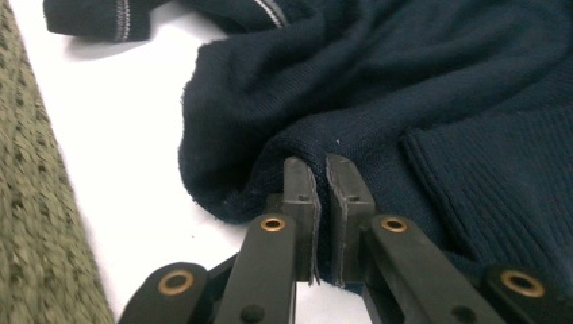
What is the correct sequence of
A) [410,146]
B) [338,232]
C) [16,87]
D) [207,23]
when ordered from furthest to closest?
[207,23]
[16,87]
[410,146]
[338,232]

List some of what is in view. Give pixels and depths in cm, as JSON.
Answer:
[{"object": "white sheet", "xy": [115, 147], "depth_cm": 16.6}]

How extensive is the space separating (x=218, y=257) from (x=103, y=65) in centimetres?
14.5

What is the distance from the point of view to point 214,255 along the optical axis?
5.72 inches

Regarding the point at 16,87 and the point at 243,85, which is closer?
the point at 243,85

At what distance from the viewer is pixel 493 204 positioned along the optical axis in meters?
0.110

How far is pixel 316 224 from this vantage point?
0.081 meters

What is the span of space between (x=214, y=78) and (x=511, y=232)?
121mm

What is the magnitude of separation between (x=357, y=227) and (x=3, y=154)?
0.450ft

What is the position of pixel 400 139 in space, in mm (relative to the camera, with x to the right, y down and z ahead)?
(53, -10, 137)

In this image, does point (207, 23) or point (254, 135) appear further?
point (207, 23)

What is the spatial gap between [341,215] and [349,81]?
121mm

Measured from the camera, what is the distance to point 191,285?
56mm

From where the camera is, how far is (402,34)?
203mm

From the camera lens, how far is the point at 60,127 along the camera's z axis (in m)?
0.168

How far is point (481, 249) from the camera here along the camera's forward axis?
9.7 cm

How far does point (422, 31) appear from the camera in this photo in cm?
20.7

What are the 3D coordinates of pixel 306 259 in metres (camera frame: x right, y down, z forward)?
(0.005, 0.027, 0.080)
